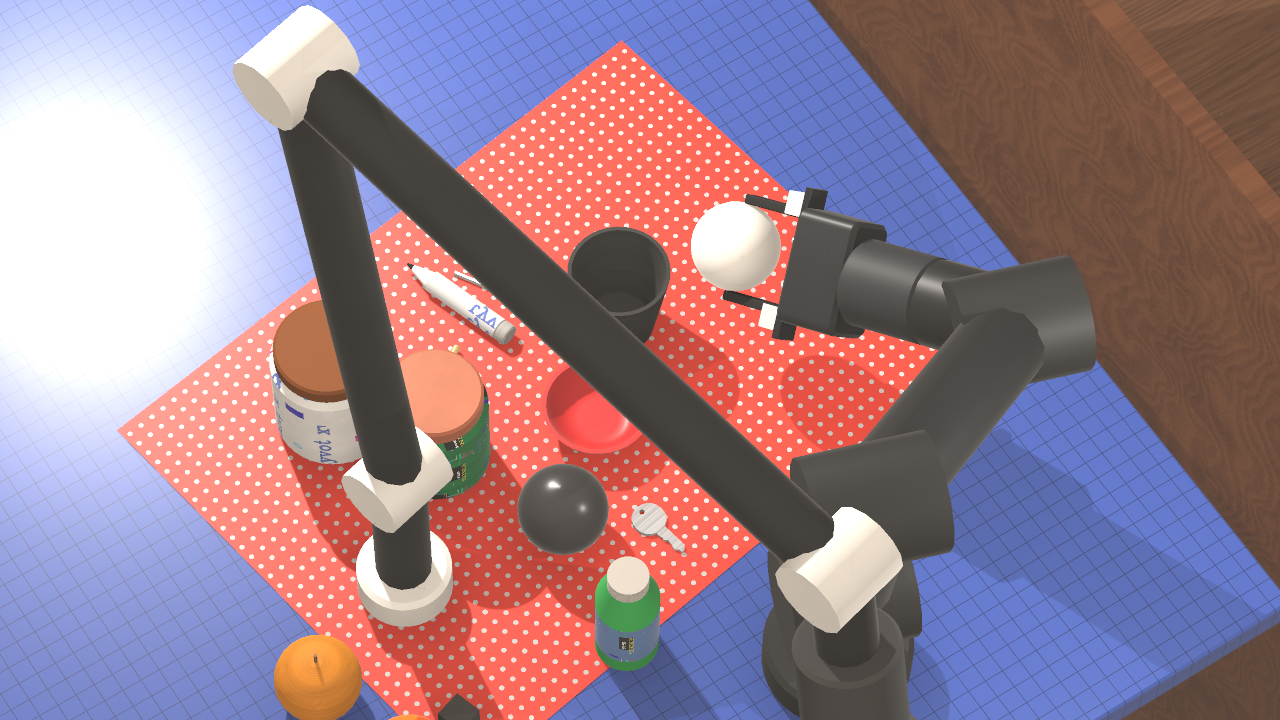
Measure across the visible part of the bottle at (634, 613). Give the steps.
Actual size ≈ 4.5 cm
Edge pixels: (595, 613), (659, 613)
Apparent size = 659 - 595 = 64 px
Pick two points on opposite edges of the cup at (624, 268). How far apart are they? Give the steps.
Actual size ≈ 7.8 cm
Edge pixels: (588, 235), (661, 302)
Apparent size = √((661 - 588)² + (302 - 235)²) = 99 px
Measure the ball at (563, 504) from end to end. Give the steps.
Actual size ≈ 6.6 cm
Edge pixels: (563, 463), (563, 554)
Apparent size = 554 - 463 = 91 px
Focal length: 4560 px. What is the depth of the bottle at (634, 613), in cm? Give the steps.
Depth = focal length × actual size / apparent size = 4560 × 4.5 / 64 = 320.6 cm
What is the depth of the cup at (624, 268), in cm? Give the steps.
Depth = focal length × actual size / apparent size = 4560 × 7.8 / 99 = 359.3 cm
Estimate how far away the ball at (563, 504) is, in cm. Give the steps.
Depth = focal length × actual size / apparent size = 4560 × 6.6 / 91 = 330.7 cm
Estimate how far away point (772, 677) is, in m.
3.258
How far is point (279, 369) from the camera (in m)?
3.284
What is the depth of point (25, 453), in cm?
337.0
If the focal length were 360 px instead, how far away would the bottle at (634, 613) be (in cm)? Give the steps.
Depth = focal length × actual size / apparent size = 360 × 4.5 / 64 = 25.3 cm
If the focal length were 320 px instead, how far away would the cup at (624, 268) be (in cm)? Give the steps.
Depth = focal length × actual size / apparent size = 320 × 7.8 / 99 = 25.2 cm
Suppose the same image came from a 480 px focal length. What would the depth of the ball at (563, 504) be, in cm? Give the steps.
Depth = focal length × actual size / apparent size = 480 × 6.6 / 91 = 34.8 cm
